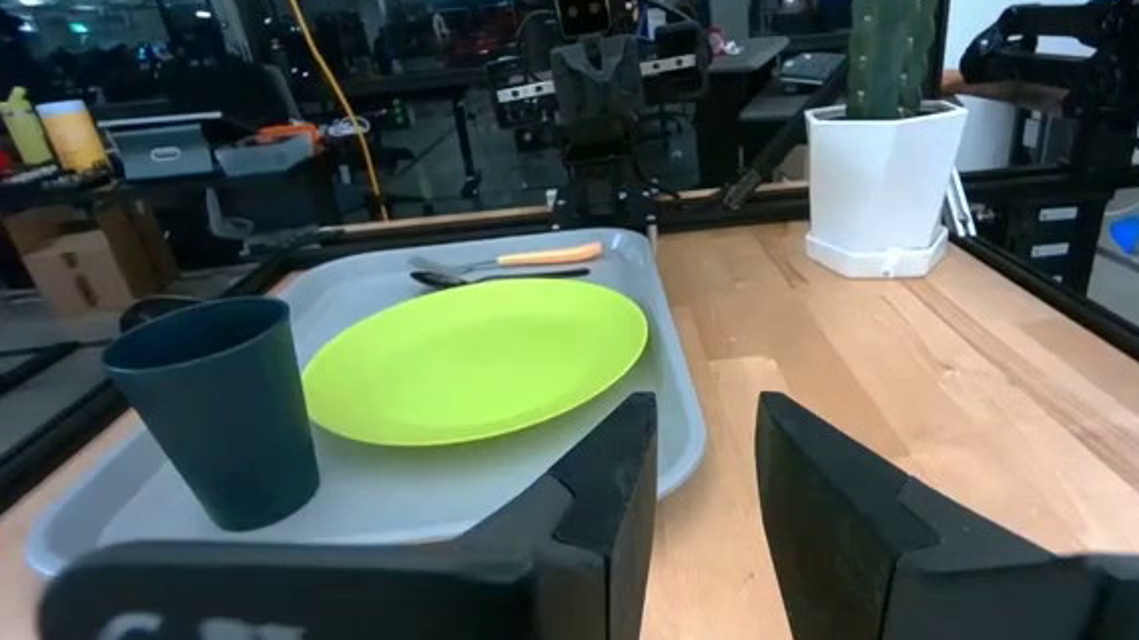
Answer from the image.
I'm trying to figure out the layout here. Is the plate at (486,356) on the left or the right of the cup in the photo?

right

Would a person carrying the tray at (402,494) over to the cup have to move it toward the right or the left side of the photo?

left

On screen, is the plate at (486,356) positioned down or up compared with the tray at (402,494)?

up

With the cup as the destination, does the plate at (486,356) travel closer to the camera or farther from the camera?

closer

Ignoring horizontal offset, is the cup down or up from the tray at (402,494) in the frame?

up

